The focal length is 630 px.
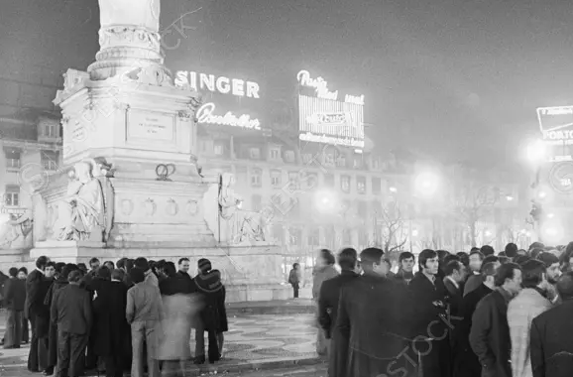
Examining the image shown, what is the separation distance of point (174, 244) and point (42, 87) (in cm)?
5510

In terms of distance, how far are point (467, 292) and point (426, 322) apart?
83 cm

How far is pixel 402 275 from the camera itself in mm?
10309

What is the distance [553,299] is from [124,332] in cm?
721

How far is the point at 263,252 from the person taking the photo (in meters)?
24.0

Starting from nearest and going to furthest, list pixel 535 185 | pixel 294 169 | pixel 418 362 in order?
pixel 418 362
pixel 535 185
pixel 294 169

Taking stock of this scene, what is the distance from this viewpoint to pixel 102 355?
10.8 metres

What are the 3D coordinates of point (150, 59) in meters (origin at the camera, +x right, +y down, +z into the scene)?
(-4.94, -4.75, 24.51)

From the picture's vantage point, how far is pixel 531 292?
564 centimetres

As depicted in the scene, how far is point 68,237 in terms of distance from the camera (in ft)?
69.3

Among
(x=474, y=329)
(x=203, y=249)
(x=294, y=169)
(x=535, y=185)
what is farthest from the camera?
(x=294, y=169)

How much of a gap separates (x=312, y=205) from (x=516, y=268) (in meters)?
72.1

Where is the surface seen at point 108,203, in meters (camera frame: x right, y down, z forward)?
(-5.77, 0.54, 21.74)

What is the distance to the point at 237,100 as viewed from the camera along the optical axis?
3148 inches

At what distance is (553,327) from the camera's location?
16.6 ft

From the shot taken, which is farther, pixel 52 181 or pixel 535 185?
pixel 535 185

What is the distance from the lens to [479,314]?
5.85m

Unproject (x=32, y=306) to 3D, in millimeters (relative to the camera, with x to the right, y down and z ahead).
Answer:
(-4534, 2141, 12011)

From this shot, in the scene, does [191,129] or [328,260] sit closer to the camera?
[328,260]

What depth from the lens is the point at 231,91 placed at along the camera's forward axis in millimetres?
77089

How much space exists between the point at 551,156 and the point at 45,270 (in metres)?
60.7

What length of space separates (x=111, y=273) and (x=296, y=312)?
9.52 m

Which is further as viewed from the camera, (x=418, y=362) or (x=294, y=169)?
(x=294, y=169)
